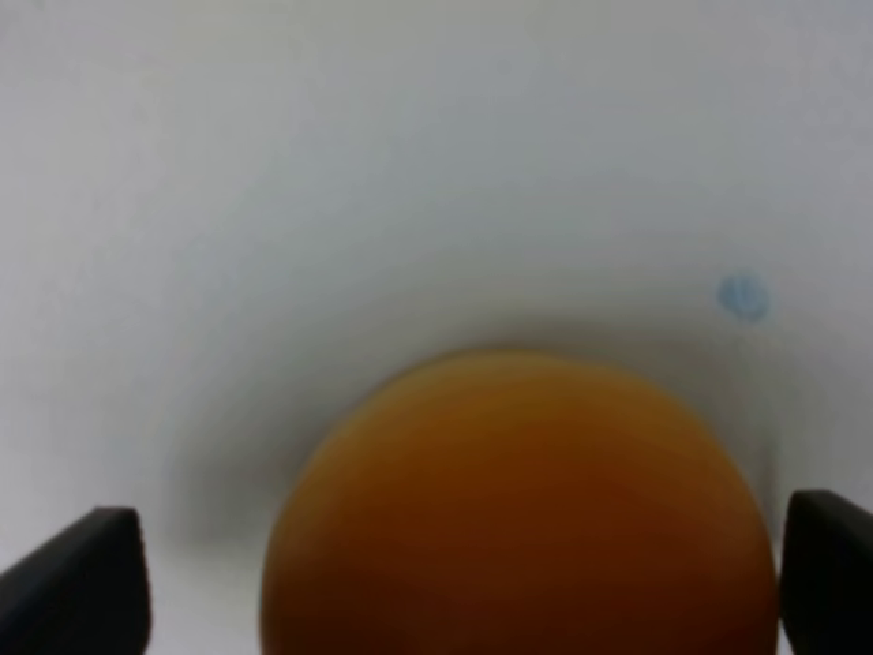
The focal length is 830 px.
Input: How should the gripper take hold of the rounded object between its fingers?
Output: Gently, from both sides.
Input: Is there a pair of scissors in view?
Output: No, there isn't.
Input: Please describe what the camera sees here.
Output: A smooth, rounded orange-brown object sits at the bottom of the view, with a dark gripper finger on either side. Behind it is a plain, pale grey surface with soft shadows and a small blue mark to the right. The picture is rather blurry.
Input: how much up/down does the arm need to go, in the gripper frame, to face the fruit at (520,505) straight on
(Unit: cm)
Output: 1.2 cm up
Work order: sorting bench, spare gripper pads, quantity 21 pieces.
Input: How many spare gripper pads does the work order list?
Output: The work order lists 21 pieces.
